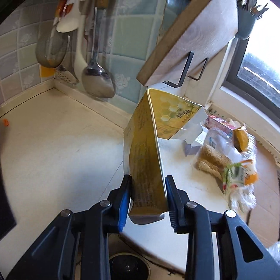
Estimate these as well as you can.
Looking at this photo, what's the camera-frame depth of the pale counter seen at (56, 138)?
Roughly 28.0 cm.
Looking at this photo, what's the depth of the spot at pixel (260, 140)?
Roughly 40.2 cm.
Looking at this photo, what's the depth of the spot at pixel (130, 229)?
Roughly 17.1 cm.
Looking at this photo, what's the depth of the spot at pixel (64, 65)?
Roughly 28.8 cm.
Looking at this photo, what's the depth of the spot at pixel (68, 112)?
Roughly 36.1 cm.
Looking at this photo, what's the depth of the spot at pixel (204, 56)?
Roughly 24.6 cm.
